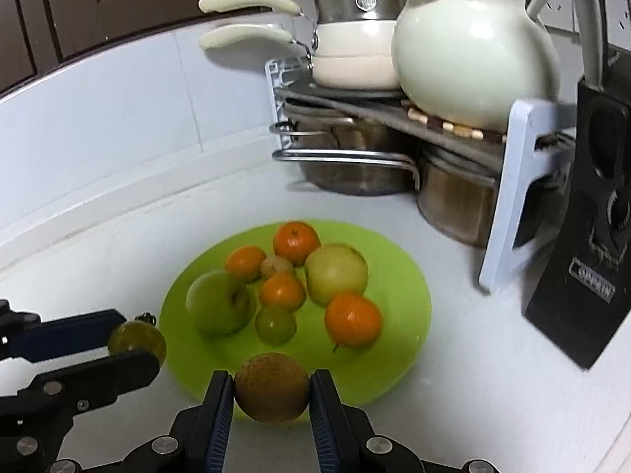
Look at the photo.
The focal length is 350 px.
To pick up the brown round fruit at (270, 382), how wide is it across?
0.024 m.
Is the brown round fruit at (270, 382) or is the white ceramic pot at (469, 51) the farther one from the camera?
The white ceramic pot.
